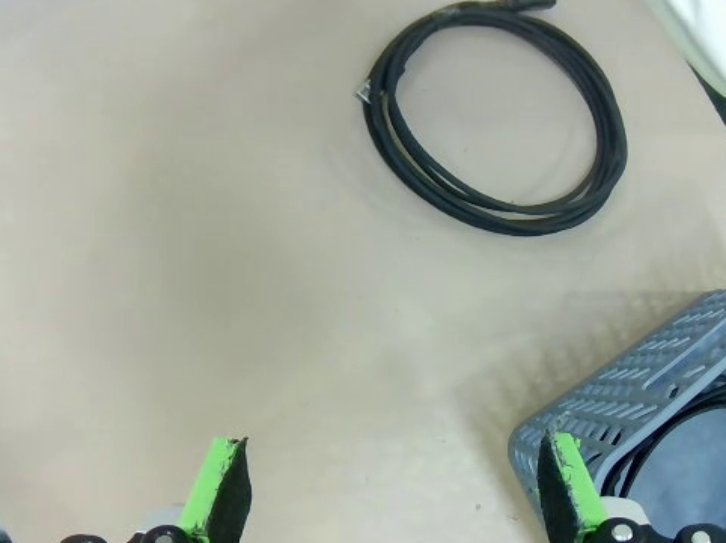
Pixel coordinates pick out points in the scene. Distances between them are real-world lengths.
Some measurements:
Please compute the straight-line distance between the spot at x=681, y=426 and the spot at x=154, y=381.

~34.3 cm

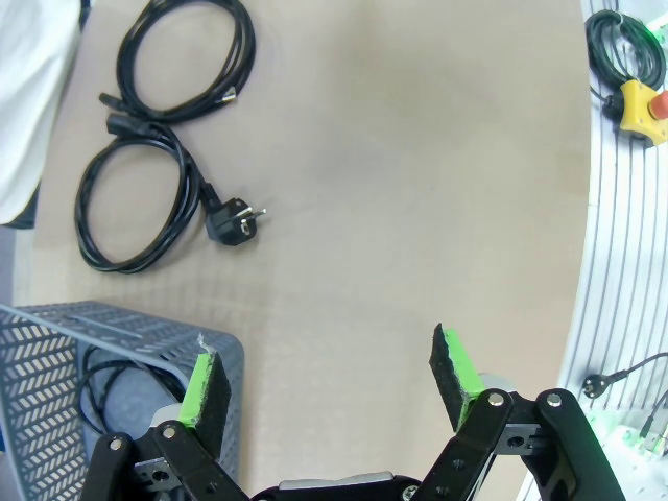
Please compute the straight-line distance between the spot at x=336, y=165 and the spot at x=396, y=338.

~15.9 cm

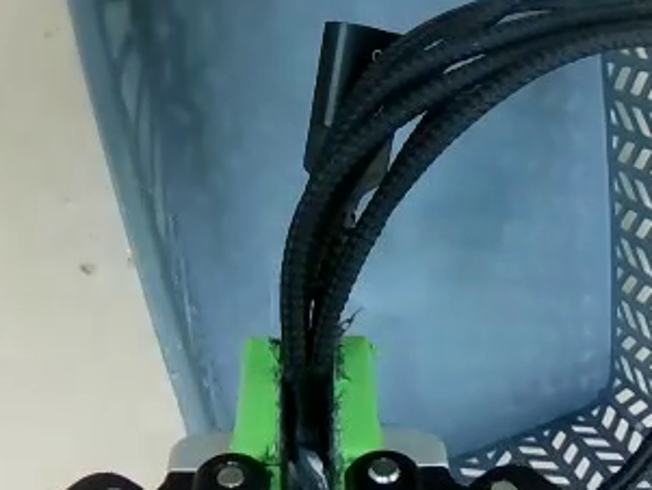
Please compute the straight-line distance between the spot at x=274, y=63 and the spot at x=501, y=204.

~12.5 cm

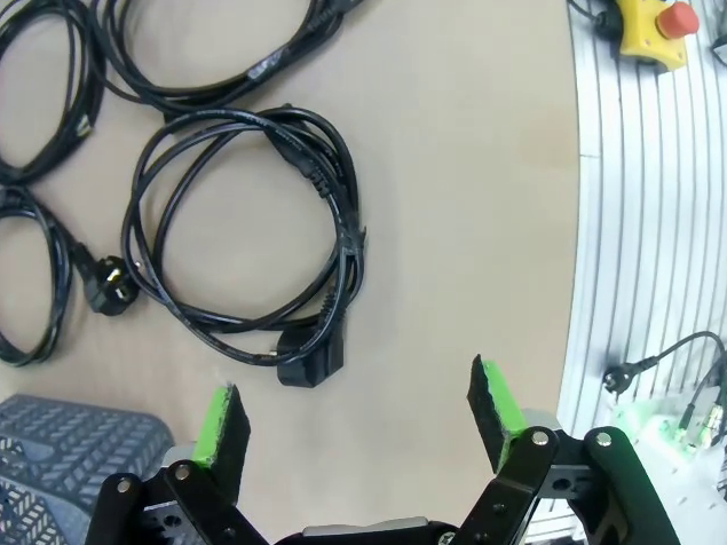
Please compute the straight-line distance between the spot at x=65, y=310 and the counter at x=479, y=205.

~31.9 cm

